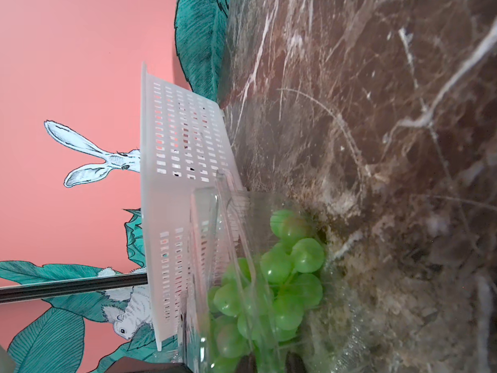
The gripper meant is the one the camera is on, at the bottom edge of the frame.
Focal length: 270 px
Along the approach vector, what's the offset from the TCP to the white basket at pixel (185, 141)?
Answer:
242 mm
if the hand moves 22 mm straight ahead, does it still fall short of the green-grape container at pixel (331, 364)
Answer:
yes
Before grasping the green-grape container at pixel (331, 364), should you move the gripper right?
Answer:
yes
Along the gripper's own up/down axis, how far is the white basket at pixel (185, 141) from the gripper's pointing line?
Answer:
16 mm up
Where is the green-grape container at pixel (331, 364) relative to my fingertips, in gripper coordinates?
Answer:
38 mm right, 62 mm down, 46 mm forward
